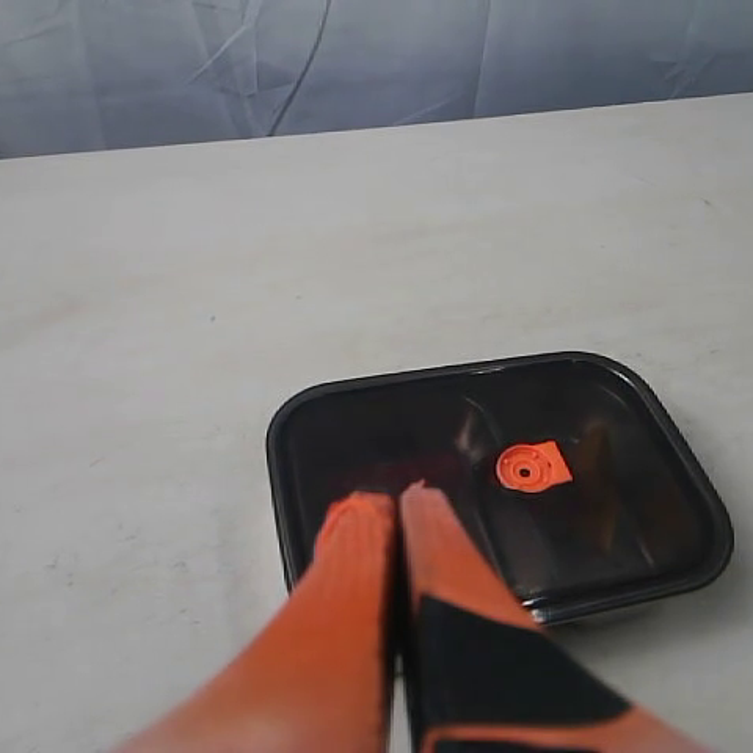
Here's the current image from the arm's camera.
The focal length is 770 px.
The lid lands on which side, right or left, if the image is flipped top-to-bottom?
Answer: right
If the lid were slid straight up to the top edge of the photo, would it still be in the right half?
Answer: yes
